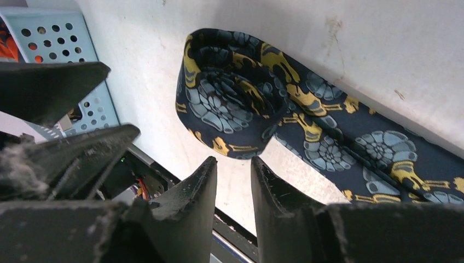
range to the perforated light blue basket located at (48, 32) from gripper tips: 29.0cm.
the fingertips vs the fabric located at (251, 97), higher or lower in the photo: Lower.
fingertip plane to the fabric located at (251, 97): 4.2cm.
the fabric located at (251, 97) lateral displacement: Right 1.3cm.
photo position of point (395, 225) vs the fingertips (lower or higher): Lower.
